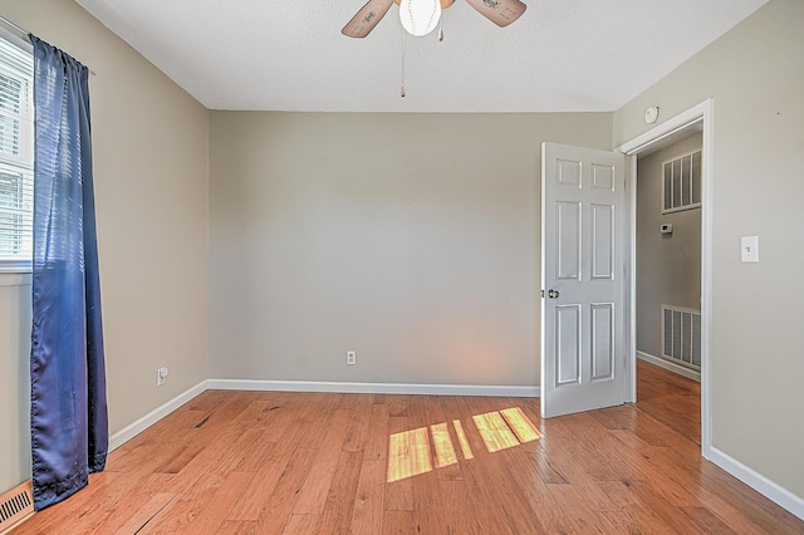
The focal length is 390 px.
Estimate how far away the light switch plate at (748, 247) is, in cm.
202.7
